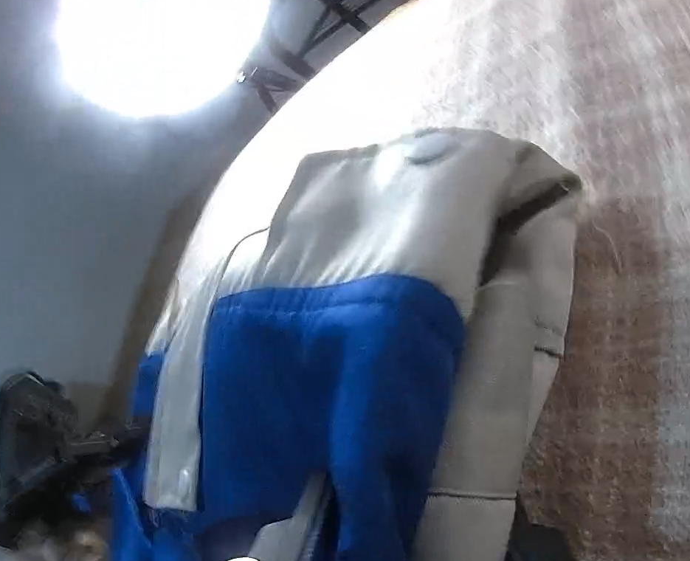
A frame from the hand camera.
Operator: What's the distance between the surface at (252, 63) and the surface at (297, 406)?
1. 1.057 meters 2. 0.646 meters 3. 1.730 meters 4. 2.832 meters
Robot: 2
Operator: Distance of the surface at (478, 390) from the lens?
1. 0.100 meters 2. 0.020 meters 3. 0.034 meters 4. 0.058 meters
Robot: 1
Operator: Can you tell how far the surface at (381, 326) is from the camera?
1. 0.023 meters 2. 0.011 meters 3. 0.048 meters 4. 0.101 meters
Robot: 4
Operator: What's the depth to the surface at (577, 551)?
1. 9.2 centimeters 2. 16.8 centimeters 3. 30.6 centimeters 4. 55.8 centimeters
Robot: 1
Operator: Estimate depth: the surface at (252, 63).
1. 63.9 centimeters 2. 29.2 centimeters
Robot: 1
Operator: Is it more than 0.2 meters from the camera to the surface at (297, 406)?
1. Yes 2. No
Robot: 2
